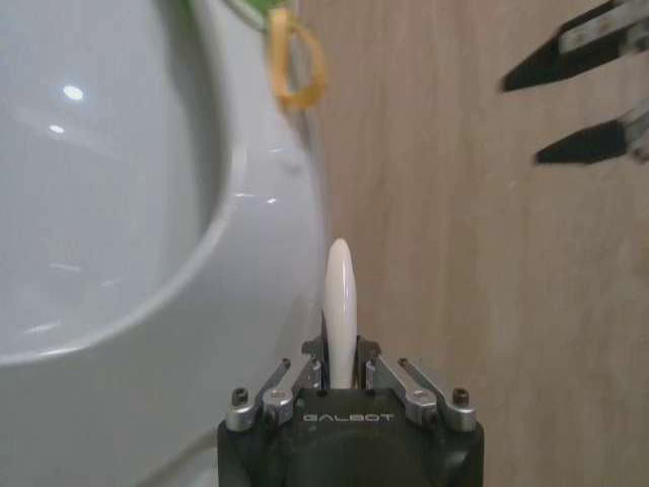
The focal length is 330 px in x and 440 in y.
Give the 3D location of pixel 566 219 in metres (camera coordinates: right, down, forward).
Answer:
(0.296, -0.026, 0.410)

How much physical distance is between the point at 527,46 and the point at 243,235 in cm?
48.0

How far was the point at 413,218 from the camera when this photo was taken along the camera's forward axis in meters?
0.535

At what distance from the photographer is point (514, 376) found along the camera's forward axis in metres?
0.417

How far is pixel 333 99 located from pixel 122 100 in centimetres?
49.3

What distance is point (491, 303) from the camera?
0.446 meters

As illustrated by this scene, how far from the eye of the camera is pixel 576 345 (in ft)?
1.264

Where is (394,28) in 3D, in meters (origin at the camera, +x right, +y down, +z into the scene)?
(0.125, -0.308, 0.622)

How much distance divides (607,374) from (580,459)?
0.256 feet

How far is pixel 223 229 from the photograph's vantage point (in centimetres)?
19.7

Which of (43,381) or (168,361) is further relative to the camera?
(168,361)

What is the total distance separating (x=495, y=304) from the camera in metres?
0.443

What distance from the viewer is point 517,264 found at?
43.5 cm

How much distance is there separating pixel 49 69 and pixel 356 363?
0.236 meters

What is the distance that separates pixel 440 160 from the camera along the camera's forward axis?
1.717 feet

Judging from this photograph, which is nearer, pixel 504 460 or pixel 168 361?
pixel 168 361

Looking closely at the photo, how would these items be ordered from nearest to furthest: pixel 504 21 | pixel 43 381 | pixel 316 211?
pixel 43 381
pixel 316 211
pixel 504 21

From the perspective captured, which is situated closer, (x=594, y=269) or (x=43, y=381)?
(x=43, y=381)

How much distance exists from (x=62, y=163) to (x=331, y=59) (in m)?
0.590

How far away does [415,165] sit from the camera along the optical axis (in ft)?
1.800

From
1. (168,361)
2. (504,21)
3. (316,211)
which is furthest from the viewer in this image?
(504,21)

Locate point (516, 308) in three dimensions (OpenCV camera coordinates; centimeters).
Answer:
(24.4, 6.0, 42.7)

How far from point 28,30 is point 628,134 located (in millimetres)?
418
